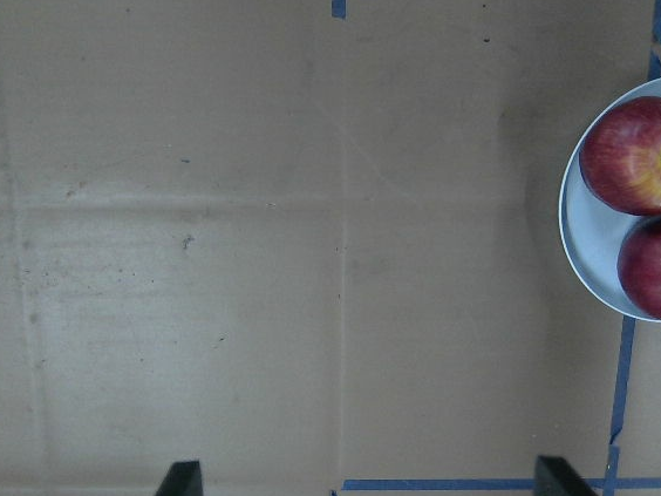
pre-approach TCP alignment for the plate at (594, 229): 19.0 centimetres right and 6.8 centimetres up
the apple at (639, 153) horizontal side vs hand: right
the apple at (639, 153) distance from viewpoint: 34.3 centimetres
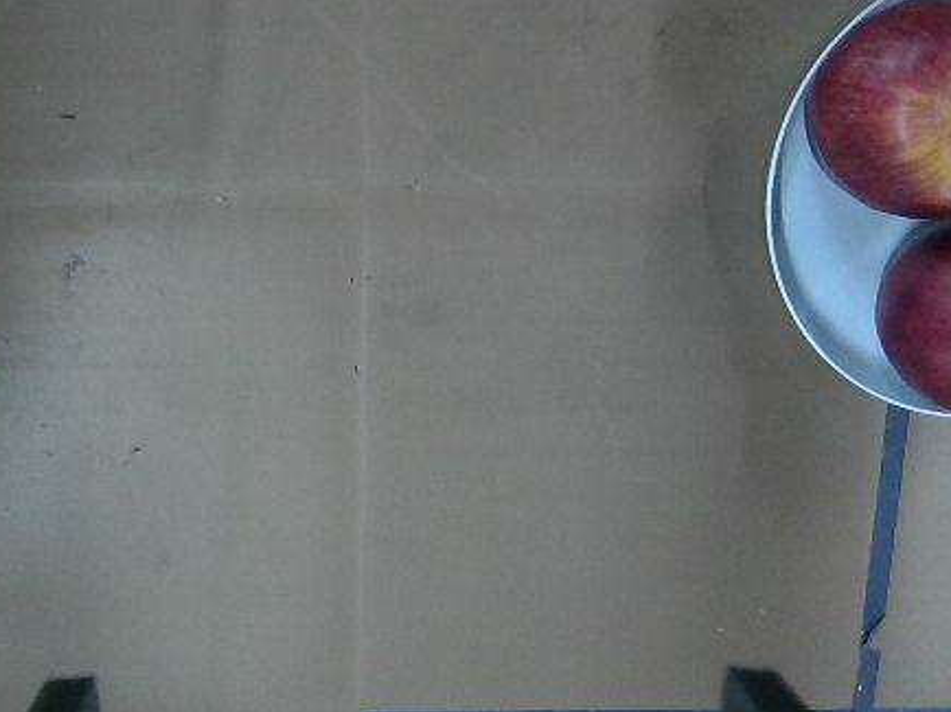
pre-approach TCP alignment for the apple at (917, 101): 18.5 centimetres right and 11.7 centimetres up
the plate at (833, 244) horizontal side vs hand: right
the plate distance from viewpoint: 41.2 centimetres
